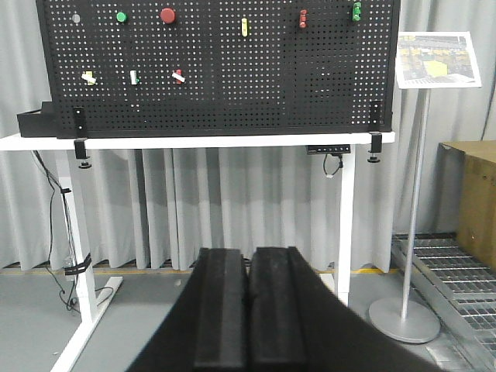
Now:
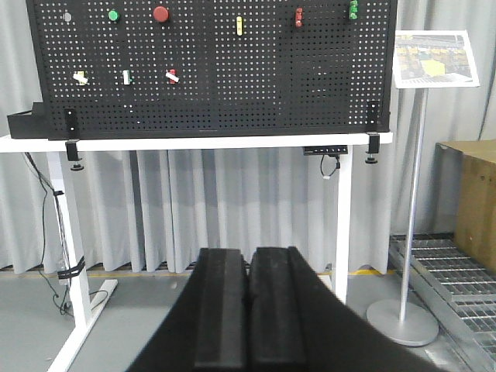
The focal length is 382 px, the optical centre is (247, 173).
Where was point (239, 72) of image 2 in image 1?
[244, 72]
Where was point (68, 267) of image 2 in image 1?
[75, 264]
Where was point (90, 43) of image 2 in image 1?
[98, 43]
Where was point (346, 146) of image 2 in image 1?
[348, 146]
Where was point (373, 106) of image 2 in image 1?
[375, 106]
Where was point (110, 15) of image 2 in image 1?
[118, 16]
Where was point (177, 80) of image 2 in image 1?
[183, 80]
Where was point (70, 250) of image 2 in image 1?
[76, 247]
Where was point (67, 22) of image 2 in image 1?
[76, 24]
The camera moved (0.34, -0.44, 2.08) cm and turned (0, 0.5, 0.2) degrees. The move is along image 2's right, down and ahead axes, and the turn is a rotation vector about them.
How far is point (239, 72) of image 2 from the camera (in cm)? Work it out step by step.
Same point in image 1: (244, 72)
Lens distortion: small
With the camera's turn undone = (244, 72) rotated by (0, -0.5, -0.2) degrees = (240, 72)
Parallax in x = 240 − 239 = 1 px, too small to triangulate
Estimated depth ≈ 107.8 cm
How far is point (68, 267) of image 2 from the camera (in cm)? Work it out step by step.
Same point in image 1: (75, 264)
Lens distortion: small
With the camera's turn undone = (75, 264) rotated by (0, -0.5, -0.2) degrees = (71, 265)
Parallax in x = 71 − 68 = 3 px, too small to triangulate
Estimated depth ≈ 150.3 cm
